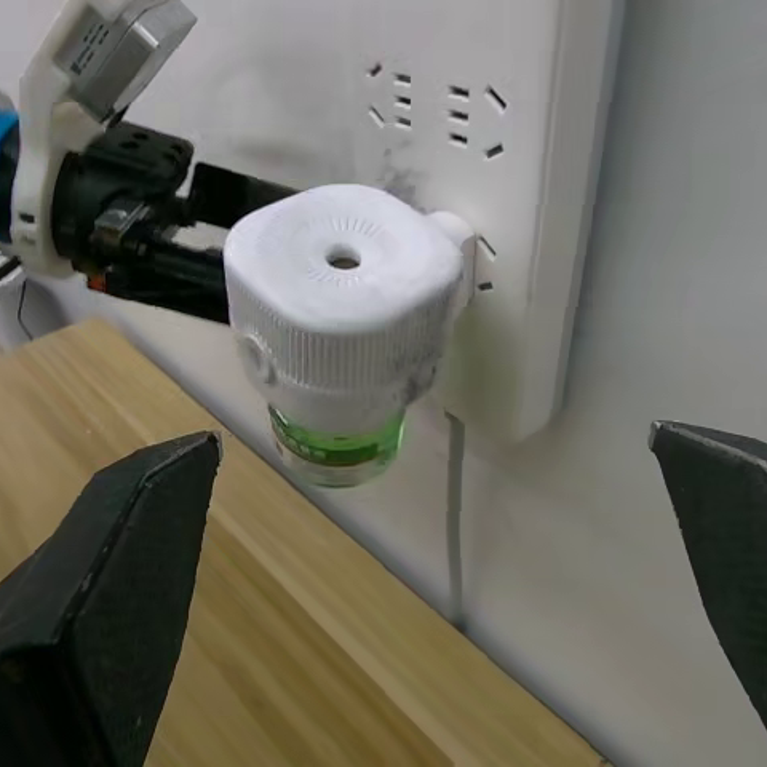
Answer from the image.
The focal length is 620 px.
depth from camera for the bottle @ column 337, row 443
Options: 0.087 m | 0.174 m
0.174 m
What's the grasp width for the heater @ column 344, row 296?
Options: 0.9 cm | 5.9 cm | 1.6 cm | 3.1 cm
5.9 cm
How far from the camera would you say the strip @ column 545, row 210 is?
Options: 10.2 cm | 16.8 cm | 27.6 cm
16.8 cm
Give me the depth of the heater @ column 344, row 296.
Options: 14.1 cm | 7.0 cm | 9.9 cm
14.1 cm
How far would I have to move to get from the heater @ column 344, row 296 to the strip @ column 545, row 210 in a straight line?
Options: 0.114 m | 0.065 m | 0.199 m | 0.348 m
0.065 m
